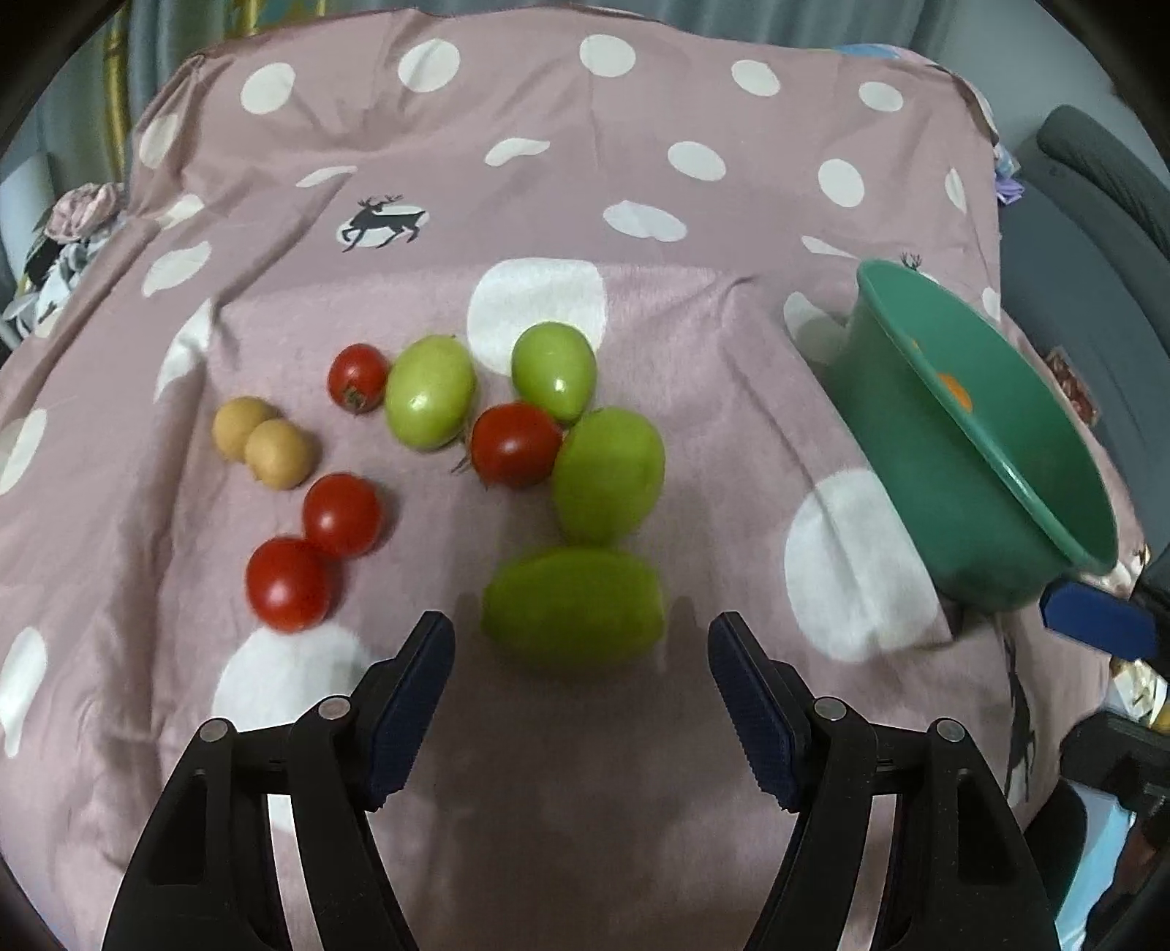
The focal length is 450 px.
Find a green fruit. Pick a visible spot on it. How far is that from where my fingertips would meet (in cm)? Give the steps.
Where the fingertips would meet: at (580, 616), depth: about 13.1 cm
Green fruit: at (611, 464), depth: about 13.7 cm
Ahead = object depth - fingertip depth = 13.7 - 13.1 = 0.6 cm
Right of the fingertips: about 0.9 cm
Down from the fingertips: about -4.5 cm
Total distance = sqrt(ahead^2 + right^2 + down^2) = sqrt(0.6^2 + 0.9^2 + (-4.5)^2) = 4.6 cm
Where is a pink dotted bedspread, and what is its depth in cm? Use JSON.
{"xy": [640, 183], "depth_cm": 34.4}
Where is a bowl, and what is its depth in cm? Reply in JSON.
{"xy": [912, 404], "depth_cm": 12.7}
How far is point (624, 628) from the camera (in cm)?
11.0
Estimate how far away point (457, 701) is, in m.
0.12
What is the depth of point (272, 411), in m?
0.15
